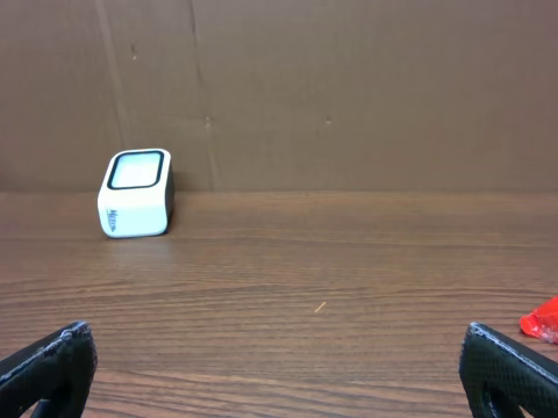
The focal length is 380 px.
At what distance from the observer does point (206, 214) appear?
570 mm

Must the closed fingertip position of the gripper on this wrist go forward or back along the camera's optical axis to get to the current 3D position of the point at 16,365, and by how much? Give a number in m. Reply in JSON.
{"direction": "back", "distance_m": 0.025}

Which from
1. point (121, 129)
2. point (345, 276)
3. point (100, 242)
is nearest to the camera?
point (345, 276)

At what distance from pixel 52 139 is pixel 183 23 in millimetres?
305

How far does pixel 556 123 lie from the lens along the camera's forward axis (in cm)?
55.5

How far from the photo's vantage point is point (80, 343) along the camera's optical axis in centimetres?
9.0

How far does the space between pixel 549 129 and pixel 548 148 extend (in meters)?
0.029

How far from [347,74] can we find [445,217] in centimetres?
24.9

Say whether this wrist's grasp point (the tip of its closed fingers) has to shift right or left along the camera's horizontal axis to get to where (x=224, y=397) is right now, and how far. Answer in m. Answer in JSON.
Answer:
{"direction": "left", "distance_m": 0.040}

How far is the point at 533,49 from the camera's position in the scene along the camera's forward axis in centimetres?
51.3

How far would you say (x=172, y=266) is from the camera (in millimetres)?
450

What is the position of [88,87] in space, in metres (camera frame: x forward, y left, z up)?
(0.588, 0.300, 0.192)

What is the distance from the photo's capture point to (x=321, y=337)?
0.340 meters

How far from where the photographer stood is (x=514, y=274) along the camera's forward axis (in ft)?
1.344

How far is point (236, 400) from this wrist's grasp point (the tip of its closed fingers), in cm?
22.3

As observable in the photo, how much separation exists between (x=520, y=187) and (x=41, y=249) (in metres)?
0.716

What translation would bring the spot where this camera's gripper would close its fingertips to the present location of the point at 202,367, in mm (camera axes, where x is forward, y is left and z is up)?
(219, 62, -98)

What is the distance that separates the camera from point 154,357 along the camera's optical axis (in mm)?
326

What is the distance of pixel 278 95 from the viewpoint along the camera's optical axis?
569 millimetres

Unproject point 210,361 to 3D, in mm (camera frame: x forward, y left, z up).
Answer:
(320, 58, -130)

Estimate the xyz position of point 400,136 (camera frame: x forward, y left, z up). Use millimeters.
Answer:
(581, -187, 112)

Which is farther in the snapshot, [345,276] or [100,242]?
[100,242]

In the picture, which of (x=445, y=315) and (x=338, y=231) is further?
(x=338, y=231)

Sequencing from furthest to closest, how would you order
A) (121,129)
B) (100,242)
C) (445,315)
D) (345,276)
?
(121,129)
(100,242)
(345,276)
(445,315)

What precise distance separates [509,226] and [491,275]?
0.132 meters

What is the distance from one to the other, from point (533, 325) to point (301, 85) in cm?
41.3

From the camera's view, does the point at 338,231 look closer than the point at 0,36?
Yes
